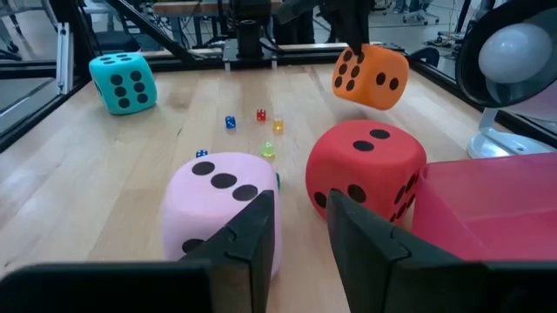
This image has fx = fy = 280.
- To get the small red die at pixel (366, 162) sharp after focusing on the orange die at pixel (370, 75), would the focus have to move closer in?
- Yes
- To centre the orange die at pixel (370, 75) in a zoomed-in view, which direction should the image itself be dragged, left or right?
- Left
